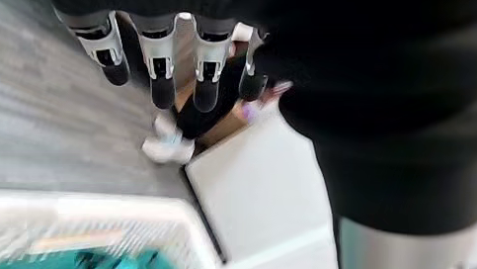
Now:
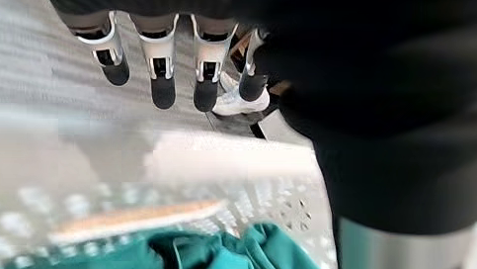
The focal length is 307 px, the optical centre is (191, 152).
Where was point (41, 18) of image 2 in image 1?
out of view
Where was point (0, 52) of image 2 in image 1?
out of view
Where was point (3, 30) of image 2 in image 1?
out of view
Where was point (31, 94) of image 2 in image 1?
out of view
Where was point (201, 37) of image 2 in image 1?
on the gripper
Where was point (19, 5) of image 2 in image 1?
out of view
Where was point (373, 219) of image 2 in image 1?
on the gripper
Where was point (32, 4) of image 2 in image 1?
out of view
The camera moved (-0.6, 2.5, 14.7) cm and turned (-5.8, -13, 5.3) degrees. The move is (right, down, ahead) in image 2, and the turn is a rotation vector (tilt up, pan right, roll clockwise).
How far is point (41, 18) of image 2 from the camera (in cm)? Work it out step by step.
In image 1: out of view, so can't triangulate
Depth by eye ≈ 83.0 cm
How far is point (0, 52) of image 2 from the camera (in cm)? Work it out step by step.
In image 1: out of view, so can't triangulate
Depth by eye ≈ 69.1 cm
